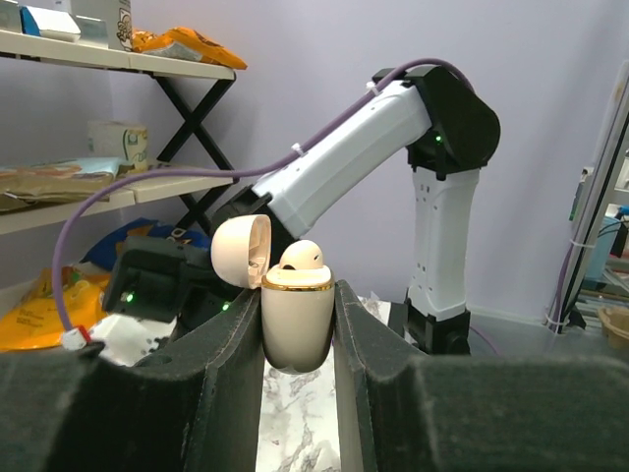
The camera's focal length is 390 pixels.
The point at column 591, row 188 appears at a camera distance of 0.68 meters.
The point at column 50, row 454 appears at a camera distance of 0.03 meters.
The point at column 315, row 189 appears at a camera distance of 0.36 meters.
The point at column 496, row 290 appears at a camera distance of 0.81 meters.
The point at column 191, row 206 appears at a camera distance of 0.90 meters.
